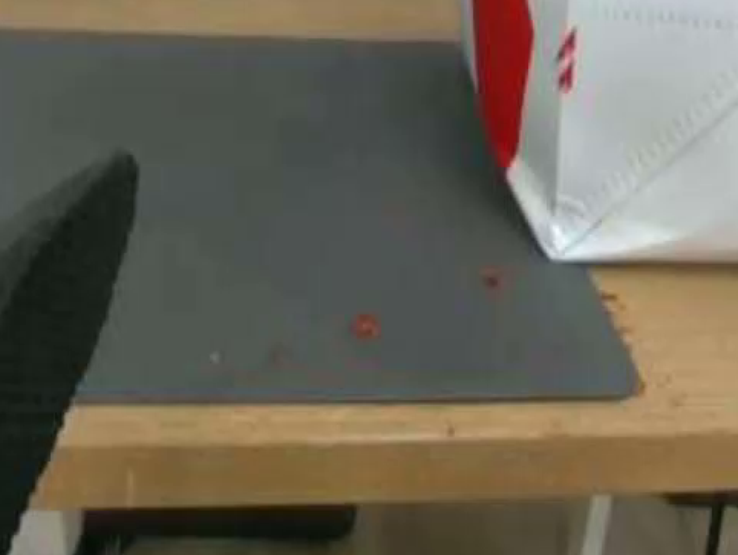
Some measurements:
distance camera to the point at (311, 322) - 31.4cm
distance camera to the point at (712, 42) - 31.4cm
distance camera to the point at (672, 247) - 34.8cm
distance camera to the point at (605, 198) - 34.4cm
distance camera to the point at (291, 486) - 27.1cm
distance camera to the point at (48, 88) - 50.9cm
